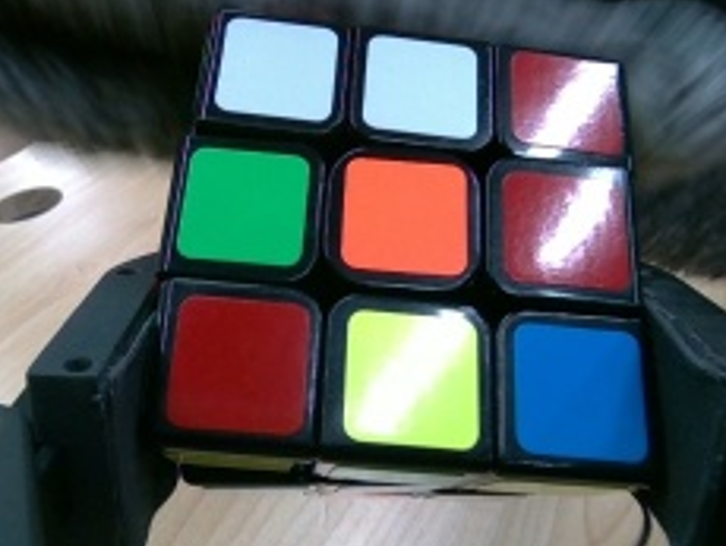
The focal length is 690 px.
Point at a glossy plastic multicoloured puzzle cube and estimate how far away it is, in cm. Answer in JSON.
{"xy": [402, 314], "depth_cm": 8.9}
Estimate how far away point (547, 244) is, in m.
0.092
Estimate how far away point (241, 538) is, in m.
0.225
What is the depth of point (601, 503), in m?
0.219
